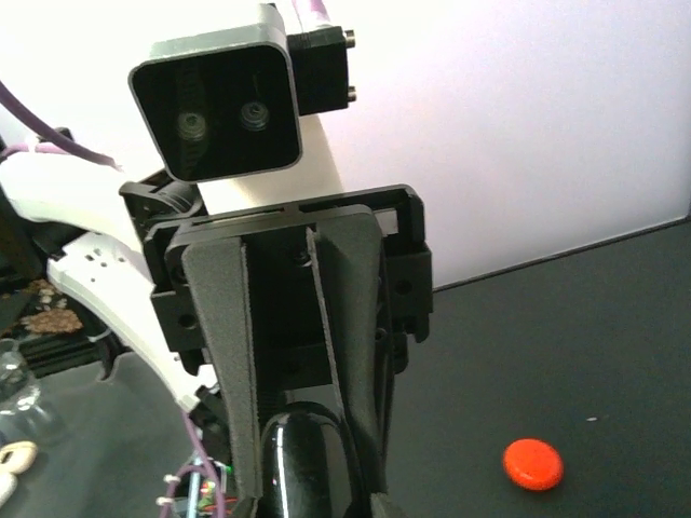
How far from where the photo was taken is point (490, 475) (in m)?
0.47

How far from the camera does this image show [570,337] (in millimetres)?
600

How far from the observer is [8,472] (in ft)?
1.82

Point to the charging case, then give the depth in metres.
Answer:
(533, 464), 0.450 metres

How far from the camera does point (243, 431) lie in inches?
4.65

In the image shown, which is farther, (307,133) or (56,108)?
(56,108)

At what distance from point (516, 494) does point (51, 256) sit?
48.8 cm

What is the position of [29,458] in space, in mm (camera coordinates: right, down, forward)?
(-417, 264, 577)

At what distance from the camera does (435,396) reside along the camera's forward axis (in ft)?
1.85

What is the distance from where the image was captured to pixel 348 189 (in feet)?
2.31

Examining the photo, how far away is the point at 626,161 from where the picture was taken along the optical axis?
0.77 m

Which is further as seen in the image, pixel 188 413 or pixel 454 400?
pixel 454 400

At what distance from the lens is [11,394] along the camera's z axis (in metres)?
0.66

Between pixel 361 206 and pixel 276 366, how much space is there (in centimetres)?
6.1

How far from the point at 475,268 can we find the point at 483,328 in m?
0.19

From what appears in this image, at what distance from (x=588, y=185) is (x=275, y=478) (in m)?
0.80

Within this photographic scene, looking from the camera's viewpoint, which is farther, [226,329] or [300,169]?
[300,169]

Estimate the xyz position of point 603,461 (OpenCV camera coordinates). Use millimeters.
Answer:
(242, 191, 461)
